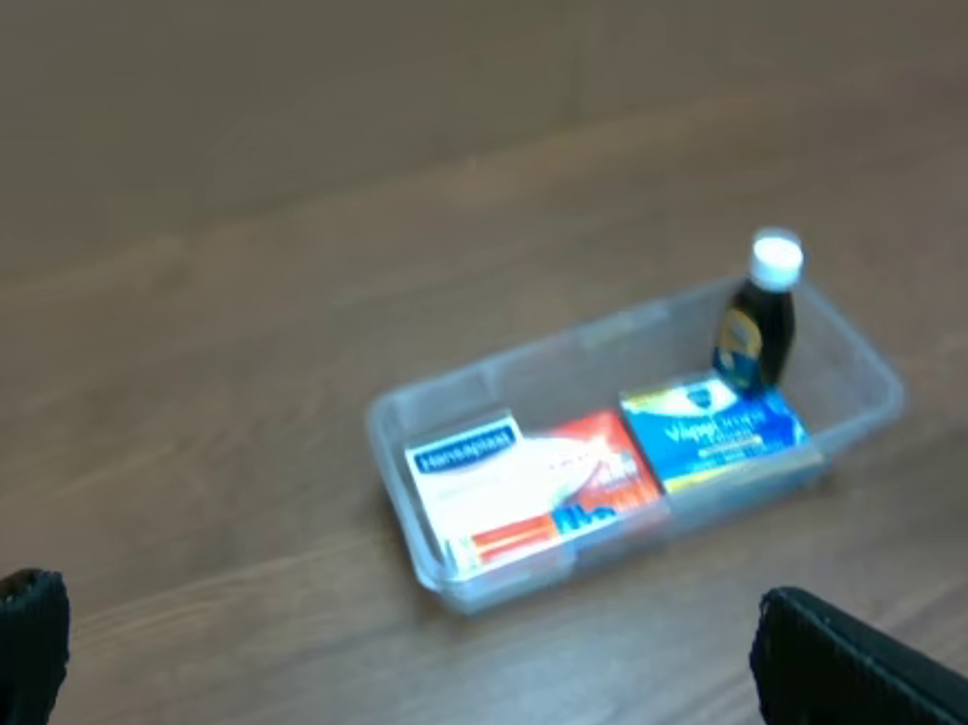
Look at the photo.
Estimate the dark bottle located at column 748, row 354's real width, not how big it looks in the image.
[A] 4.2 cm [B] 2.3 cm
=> [A]
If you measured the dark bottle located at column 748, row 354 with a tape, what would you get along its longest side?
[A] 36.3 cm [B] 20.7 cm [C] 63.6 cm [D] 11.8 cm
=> [D]
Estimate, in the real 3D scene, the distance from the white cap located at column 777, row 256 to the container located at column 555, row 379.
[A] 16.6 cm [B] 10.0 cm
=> [A]
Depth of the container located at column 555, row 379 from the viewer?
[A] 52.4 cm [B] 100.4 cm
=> [A]
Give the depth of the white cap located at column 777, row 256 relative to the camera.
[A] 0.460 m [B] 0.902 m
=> [A]
